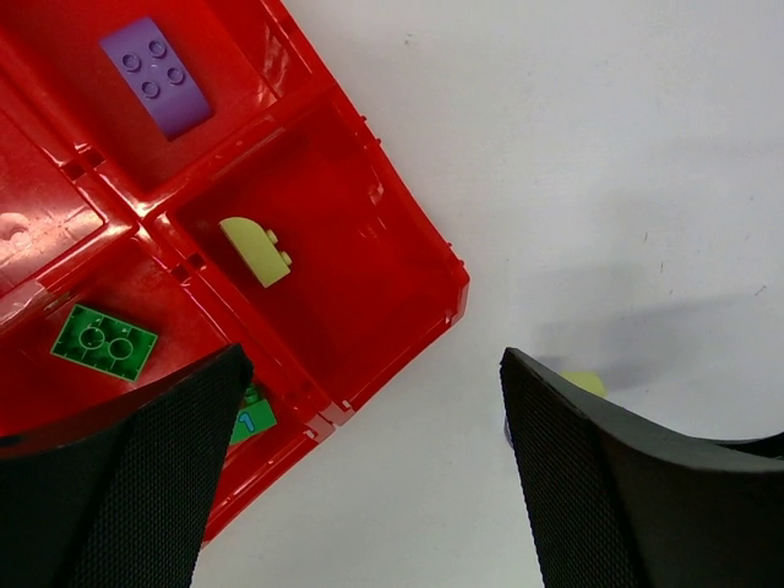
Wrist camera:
Question: Two claims: the green brick seen at (104, 343) is to the left of the yellow-green brick seen at (257, 250), or the green brick seen at (104, 343) is to the right of the yellow-green brick seen at (257, 250), from the camera's view. Which direction appears in the true claim: right or left?
Answer: left

Question: To slide the green brick seen at (104, 343) to the nearest side edge of the photo, which way should it move, right or left?
Answer: left

Question: Treated as a south-up map, would the purple brick seen at (157, 76) lie to the south of the yellow-green brick seen at (257, 250)?
Answer: yes

Question: To centre the yellow-green brick seen at (257, 250) in the shot, which way should the camera pan, left or right?
Answer: left

Question: Which of the purple brick seen at (157, 76) or the green brick seen at (104, 343) sits with a smaller gap to the image's upper border?
Answer: the purple brick

